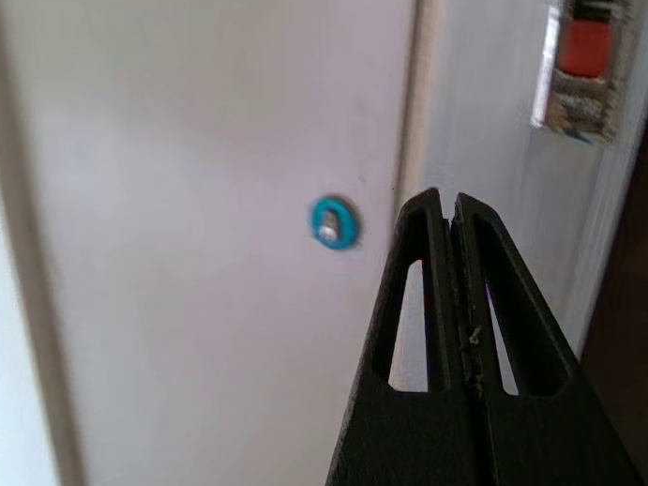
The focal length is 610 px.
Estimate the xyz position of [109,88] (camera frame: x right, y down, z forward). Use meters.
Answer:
(-0.222, -0.162, 0.657)

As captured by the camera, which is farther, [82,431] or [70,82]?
[82,431]

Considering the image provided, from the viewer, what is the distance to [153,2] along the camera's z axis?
577mm

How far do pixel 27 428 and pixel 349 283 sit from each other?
68.2 cm

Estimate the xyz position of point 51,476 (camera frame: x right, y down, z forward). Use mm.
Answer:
(-424, 364, 1010)

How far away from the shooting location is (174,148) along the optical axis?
630 millimetres

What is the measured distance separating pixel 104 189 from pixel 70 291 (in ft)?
0.619

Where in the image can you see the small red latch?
(585,47)

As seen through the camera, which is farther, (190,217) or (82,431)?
(82,431)

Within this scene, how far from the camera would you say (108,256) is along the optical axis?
2.504 feet

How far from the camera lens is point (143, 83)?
62.2cm

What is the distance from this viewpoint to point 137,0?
0.587 m

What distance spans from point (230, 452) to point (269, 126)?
41.6cm

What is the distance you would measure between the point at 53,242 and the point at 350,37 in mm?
535

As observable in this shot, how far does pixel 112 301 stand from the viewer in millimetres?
791

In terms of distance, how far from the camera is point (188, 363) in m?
0.741

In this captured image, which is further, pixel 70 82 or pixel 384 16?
pixel 70 82

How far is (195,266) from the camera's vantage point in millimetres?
676
